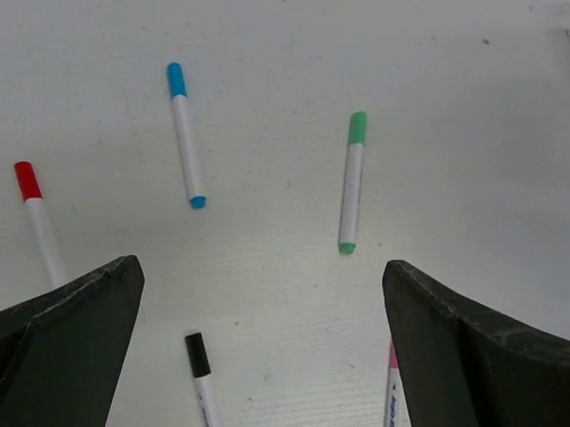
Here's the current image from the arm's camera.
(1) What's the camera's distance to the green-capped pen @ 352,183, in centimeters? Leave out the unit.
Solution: 36.9
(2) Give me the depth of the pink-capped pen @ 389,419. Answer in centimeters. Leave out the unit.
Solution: 33.1
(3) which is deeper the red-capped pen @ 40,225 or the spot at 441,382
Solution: red-capped pen @ 40,225
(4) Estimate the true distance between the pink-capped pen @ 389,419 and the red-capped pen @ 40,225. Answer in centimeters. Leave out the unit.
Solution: 29.4
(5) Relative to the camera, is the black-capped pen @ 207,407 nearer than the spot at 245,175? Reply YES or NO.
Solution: YES.
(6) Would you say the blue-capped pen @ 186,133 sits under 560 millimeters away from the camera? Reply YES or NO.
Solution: YES.
